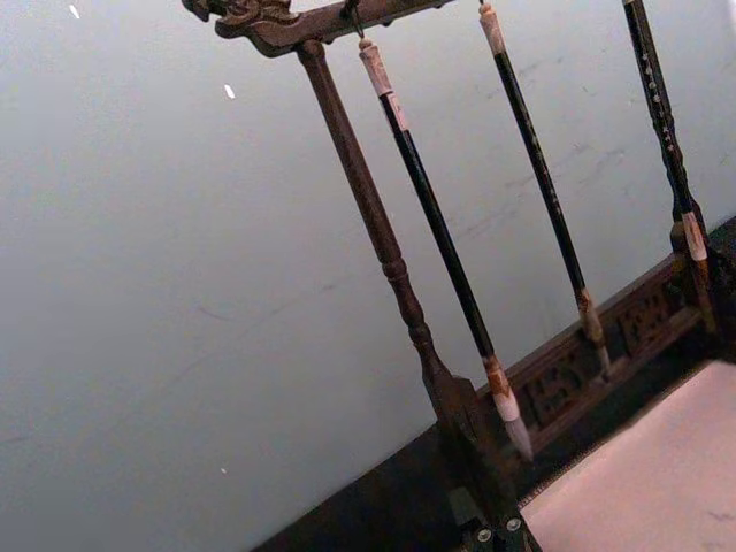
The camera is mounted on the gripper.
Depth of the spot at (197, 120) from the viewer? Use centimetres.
33.1 cm.
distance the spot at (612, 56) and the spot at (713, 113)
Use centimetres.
16.6 cm.
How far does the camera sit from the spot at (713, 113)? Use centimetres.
51.4 cm.
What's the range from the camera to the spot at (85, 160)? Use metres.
0.310 m.
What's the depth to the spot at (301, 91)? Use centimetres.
35.4 cm.
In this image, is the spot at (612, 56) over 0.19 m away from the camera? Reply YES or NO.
YES.
